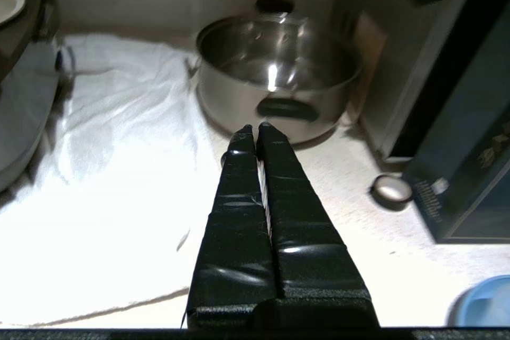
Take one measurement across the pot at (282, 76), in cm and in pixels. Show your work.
Real span ≈ 21.1 cm
Endpoints: (201, 62), (351, 89)
Span in pixels = √((351 - 201)² + (89 - 62)²) = 152 px
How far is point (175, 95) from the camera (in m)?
0.579
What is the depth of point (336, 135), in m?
0.551
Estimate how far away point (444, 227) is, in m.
0.408
